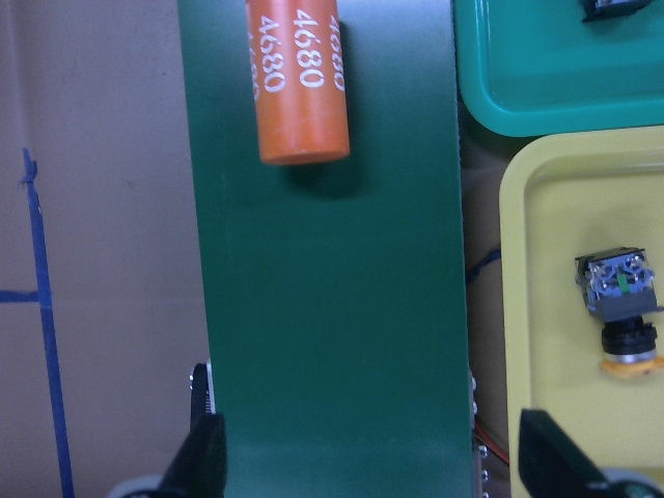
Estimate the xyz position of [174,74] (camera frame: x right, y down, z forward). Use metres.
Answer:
(-0.117, -0.123, 0.343)

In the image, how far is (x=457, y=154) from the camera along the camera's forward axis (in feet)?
0.835

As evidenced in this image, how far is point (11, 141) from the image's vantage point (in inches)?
14.33

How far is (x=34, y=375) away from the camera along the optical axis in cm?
38.1

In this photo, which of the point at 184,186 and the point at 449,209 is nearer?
the point at 449,209

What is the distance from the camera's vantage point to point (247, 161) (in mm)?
268

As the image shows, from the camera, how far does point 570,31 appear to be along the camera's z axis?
1.001 feet

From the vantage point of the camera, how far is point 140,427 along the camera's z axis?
0.374 metres

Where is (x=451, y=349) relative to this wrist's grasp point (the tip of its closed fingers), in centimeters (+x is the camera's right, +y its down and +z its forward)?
(5.2, -0.3, 10.6)

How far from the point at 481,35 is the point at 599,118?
0.086 m

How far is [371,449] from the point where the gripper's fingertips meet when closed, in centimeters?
13.0

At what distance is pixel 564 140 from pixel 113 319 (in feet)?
1.115

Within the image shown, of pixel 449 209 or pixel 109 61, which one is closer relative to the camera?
pixel 449 209

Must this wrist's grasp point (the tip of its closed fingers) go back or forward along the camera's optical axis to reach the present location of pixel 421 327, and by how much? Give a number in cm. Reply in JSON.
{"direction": "forward", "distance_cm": 10.7}

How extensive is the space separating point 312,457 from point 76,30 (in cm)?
33.9

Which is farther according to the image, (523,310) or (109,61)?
(109,61)

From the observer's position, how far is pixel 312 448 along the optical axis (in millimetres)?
280

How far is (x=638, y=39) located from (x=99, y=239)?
396 mm

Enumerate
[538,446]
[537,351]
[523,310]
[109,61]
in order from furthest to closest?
[109,61] > [537,351] > [523,310] > [538,446]

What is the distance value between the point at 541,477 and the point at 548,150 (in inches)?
8.33

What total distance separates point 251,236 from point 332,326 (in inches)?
2.70

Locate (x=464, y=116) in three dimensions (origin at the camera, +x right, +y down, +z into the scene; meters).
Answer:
(0.083, -0.086, 0.318)

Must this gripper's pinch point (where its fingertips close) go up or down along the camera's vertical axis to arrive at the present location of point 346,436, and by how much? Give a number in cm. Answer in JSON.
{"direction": "down", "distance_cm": 5.0}

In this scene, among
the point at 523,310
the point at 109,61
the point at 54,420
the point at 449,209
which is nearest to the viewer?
the point at 449,209

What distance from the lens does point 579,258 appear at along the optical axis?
12.40 inches

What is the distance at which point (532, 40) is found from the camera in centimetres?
30.9

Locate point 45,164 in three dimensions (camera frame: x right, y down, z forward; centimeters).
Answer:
(-22.2, -6.2, 36.2)
